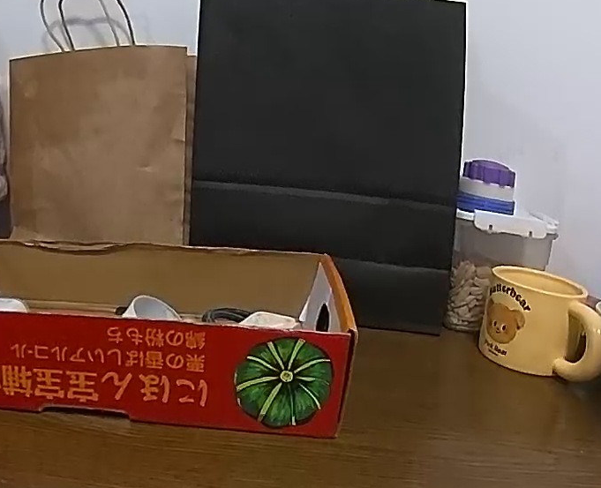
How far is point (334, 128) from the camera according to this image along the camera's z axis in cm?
62.1

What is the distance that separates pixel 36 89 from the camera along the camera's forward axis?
0.682 meters

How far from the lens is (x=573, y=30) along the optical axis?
0.706 meters

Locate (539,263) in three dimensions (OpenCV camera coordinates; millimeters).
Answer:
(246, 9, 646)

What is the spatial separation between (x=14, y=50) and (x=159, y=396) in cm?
52.9

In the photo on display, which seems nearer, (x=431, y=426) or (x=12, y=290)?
(x=431, y=426)

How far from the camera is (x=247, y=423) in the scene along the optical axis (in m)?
0.397

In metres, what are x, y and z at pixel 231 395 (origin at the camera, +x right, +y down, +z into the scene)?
(-0.042, 0.093, 0.393)

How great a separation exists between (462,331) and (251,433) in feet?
1.080

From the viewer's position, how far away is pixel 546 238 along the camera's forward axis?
2.095ft

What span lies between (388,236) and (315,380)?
26.9 centimetres

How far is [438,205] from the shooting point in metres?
0.625

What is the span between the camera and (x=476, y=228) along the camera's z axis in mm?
639

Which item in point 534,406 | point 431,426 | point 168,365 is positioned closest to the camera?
point 168,365

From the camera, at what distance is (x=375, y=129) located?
619 mm

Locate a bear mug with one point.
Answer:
(537,323)

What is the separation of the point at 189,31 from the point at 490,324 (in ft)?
1.459

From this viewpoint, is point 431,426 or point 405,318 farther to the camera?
point 405,318
